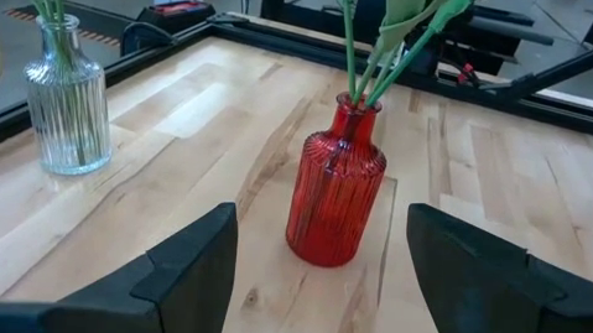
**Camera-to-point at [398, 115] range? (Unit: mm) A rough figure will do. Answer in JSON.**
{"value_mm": 556}

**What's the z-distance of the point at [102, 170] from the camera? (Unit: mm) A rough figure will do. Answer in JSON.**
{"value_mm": 356}

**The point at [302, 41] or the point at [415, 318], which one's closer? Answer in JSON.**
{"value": "point at [415, 318]"}

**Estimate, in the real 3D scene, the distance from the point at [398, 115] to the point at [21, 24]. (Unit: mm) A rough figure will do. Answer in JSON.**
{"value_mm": 3311}

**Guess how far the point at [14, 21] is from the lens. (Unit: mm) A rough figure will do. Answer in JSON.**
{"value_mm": 2873}

